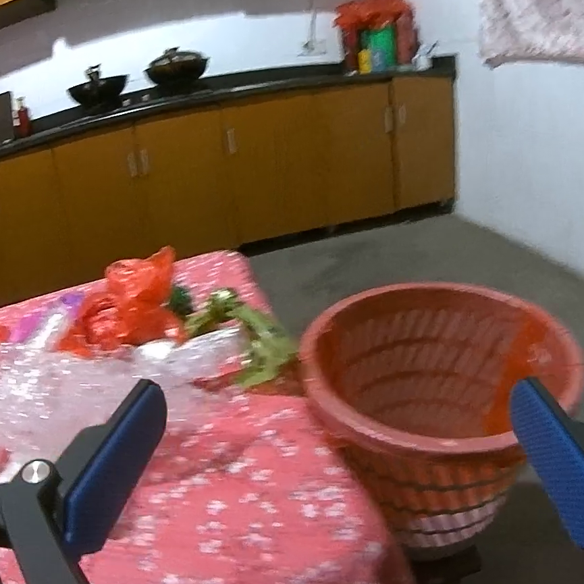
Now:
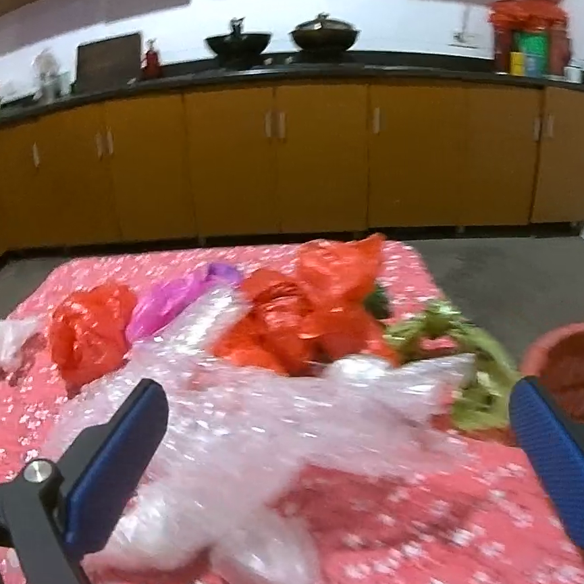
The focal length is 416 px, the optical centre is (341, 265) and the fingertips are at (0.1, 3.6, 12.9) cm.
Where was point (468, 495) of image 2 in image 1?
[244, 436]
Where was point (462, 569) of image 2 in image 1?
[234, 491]
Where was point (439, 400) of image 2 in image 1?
[214, 365]
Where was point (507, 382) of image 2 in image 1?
[267, 344]
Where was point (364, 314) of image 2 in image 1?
[164, 311]
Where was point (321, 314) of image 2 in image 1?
[125, 316]
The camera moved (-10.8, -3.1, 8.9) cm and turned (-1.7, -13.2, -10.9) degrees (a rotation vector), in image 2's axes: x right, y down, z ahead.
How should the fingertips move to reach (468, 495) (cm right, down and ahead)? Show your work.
Match in image 1: (244, 436)
Lens distortion: too large to triangulate
Depth: about 22.3 cm
Right of the camera: about 8.0 cm
Down from the camera: about 14.4 cm
Offset = (right, down, depth) - fingertips = (8.0, 14.4, 22.3) - (0.1, 3.6, 12.9) = (7.9, 10.8, 9.4) cm
If I closed now, would that point be between the fingertips? no
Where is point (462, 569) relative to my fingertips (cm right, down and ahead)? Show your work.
Match in image 1: (234, 491)
Lens distortion: too large to triangulate
Depth: about 17.5 cm
Right of the camera: about 6.6 cm
Down from the camera: about 16.6 cm
Offset = (right, down, depth) - fingertips = (6.6, 16.6, 17.5) - (0.1, 3.6, 12.9) = (6.5, 13.0, 4.6) cm
If I closed now, would that point be between the fingertips? no
